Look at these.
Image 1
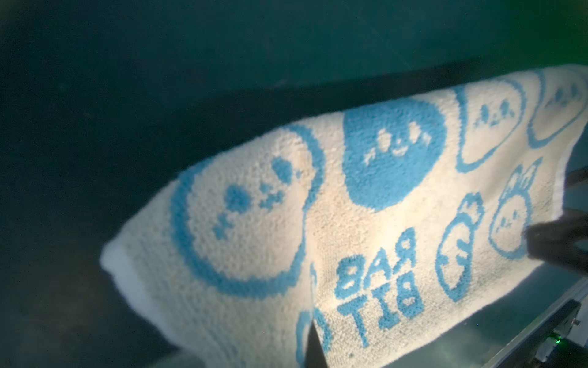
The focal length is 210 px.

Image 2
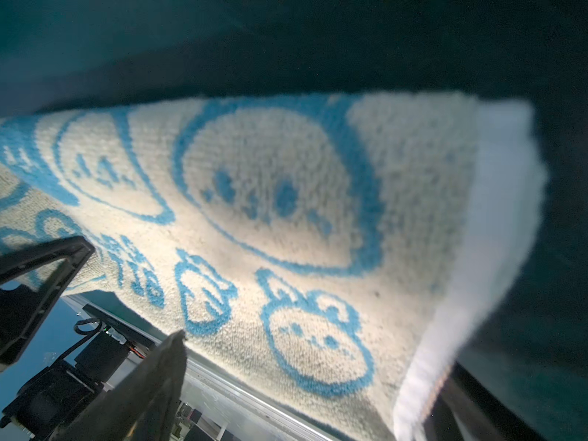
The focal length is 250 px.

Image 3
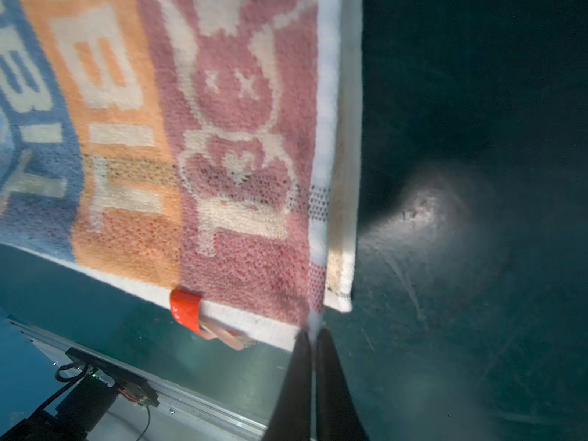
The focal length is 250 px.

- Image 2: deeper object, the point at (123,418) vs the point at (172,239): point at (172,239)
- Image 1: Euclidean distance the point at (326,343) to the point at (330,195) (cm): 6.4
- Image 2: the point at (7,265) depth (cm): 13.5
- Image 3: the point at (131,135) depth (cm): 10.6
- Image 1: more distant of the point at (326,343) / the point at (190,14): point at (326,343)
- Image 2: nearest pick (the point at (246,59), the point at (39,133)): point at (246,59)
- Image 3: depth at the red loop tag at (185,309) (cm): 12.5
